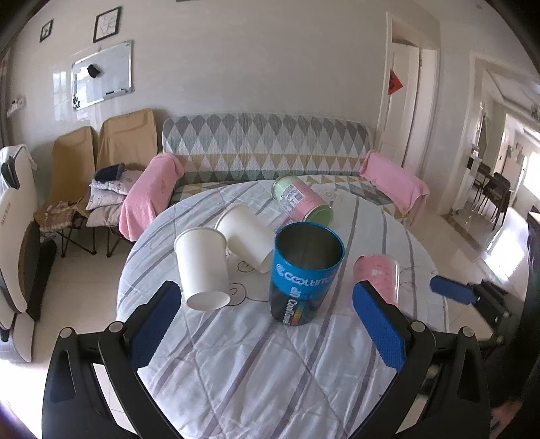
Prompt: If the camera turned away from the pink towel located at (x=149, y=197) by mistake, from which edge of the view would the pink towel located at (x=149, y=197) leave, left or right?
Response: left

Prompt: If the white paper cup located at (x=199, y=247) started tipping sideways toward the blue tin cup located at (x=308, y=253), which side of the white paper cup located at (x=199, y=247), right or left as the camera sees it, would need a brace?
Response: right

